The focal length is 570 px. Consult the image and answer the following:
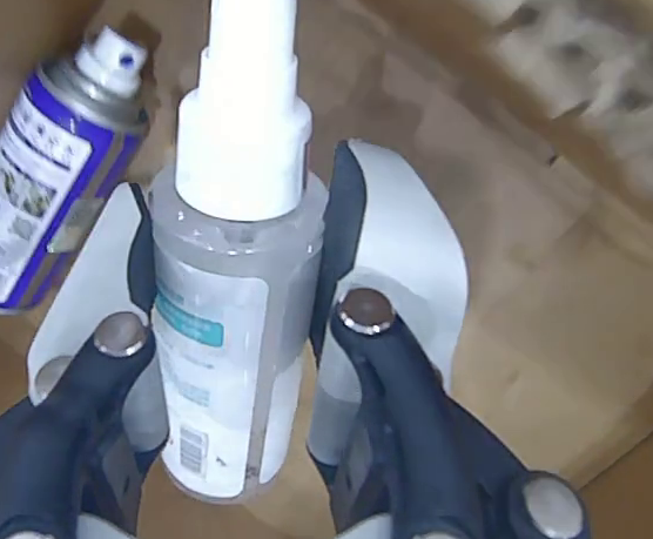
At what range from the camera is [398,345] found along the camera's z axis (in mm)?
93

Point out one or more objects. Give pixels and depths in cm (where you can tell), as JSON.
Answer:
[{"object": "clear spray bottle", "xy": [223, 305]}, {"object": "blue spray can", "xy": [41, 187], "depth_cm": 18.8}]

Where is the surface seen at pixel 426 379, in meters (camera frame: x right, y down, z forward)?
(0.014, 0.017, 0.089)

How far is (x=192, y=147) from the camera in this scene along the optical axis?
0.10 m

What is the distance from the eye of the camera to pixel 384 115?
218 millimetres

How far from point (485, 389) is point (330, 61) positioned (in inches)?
6.10

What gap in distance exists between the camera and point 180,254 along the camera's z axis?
0.354 ft

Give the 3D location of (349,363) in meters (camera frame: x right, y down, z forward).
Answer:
(0.003, 0.016, 0.097)

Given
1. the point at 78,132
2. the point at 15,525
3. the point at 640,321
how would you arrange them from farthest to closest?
1. the point at 640,321
2. the point at 78,132
3. the point at 15,525

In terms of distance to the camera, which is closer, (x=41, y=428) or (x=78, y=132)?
(x=41, y=428)

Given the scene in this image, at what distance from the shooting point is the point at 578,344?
25.6 centimetres

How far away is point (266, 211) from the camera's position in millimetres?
107

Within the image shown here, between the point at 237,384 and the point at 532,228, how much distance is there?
0.500ft

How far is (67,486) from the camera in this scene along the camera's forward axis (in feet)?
0.25

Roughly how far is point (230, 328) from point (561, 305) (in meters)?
0.17

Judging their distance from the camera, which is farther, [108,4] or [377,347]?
[108,4]

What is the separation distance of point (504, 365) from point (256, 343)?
0.551ft

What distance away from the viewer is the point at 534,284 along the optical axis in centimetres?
24.6
